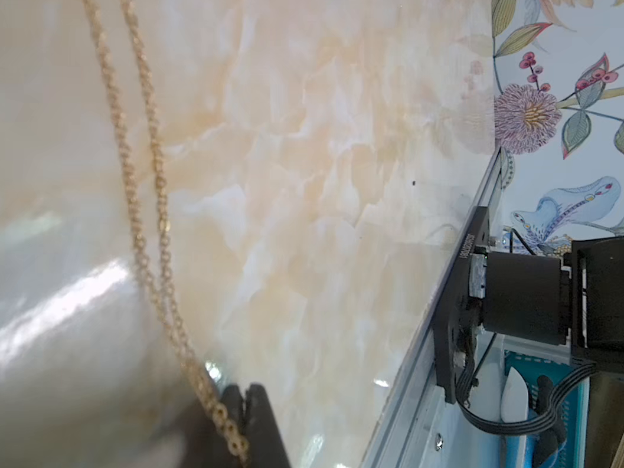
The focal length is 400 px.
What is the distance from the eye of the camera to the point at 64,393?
6.3cm

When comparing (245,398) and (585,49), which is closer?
(245,398)

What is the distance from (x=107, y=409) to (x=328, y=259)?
3.48 inches

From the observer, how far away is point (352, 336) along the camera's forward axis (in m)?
0.170

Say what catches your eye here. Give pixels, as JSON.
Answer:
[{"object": "gold necklace", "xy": [127, 167]}]

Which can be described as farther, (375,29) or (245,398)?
(375,29)

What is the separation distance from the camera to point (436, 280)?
0.961 feet

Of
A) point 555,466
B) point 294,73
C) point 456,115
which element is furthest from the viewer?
point 555,466

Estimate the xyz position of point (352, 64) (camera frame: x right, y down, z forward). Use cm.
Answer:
(1.5, -6.2, 15.2)

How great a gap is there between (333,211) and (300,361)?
49 mm

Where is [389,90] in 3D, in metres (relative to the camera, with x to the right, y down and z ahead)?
(0.036, -0.064, 0.191)

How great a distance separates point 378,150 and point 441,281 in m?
0.153

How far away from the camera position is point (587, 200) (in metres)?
0.608

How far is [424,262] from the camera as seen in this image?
0.861 ft

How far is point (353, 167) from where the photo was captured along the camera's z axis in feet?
0.524

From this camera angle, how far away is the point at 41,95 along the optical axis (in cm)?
5.4

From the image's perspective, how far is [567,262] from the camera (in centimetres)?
34.8
